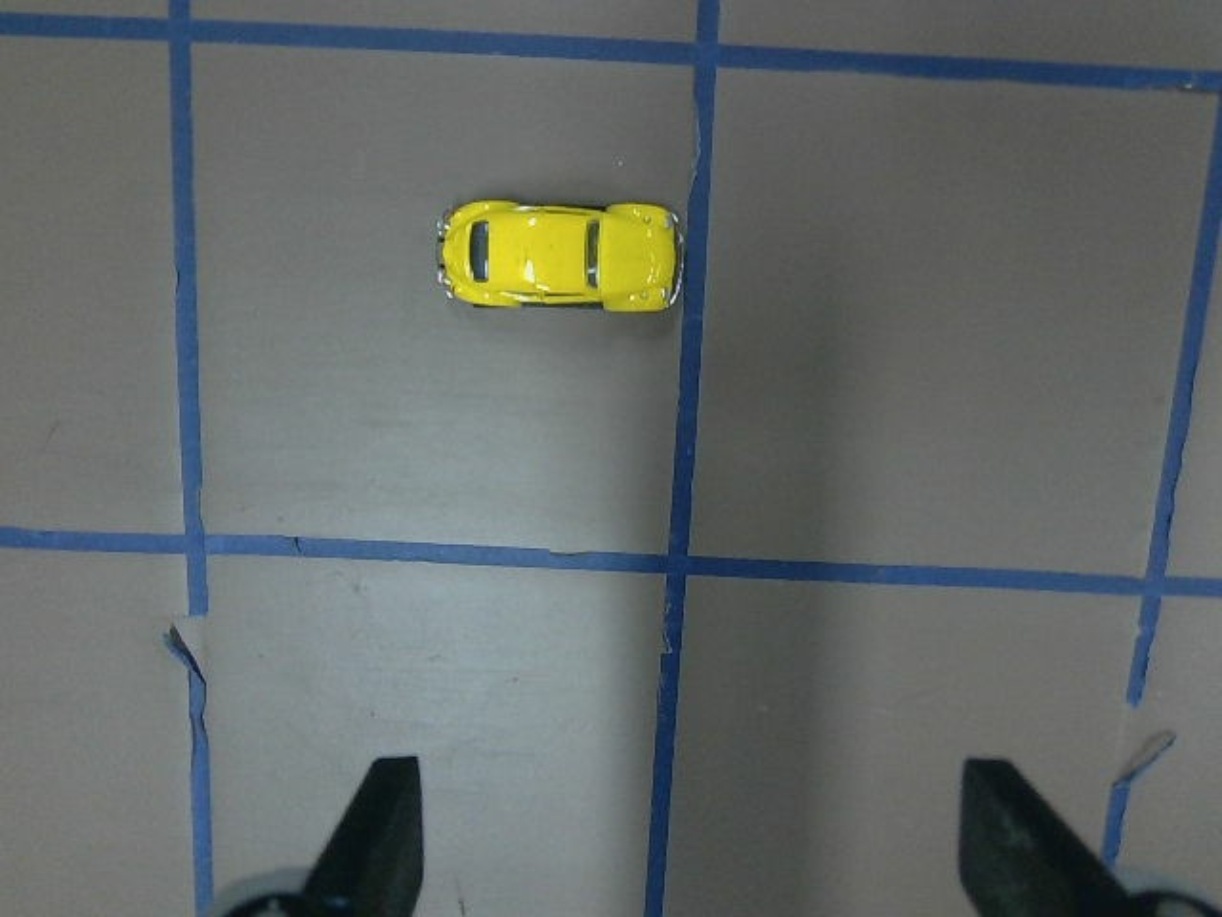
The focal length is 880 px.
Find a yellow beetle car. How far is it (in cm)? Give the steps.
Pixel: (558, 253)
Opposite edges: (439, 255), (682, 258)
Size in the image = √((682 - 439)² + (258 - 255)²) = 243 px
True size ≈ 11.0 cm
Depth = focal length × true size / size in the image = 880 × 11.0 / 243 = 39.8 cm
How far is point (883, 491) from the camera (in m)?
0.438
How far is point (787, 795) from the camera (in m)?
0.465
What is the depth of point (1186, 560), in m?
0.445
